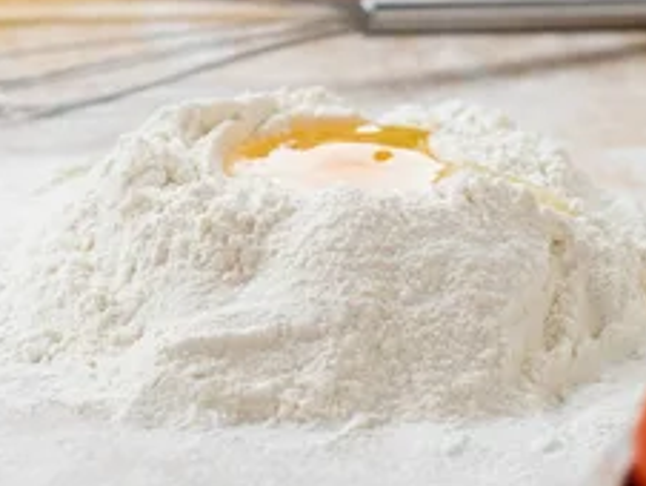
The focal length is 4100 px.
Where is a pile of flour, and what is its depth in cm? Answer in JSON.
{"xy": [321, 278], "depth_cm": 105.0}
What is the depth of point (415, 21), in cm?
129.4
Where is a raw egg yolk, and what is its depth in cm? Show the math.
Position in the image: (341, 155)
Opposite edges: (232, 152), (447, 164)
Span in pixels = √((447 - 232)² + (164 - 152)²) = 215 px
Real span ≈ 5.8 cm
Depth = focal length · real span / span in pixels = 4100 · 5.8 / 215 = 110.6 cm
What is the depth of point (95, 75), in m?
1.27
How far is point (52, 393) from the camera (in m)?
1.05
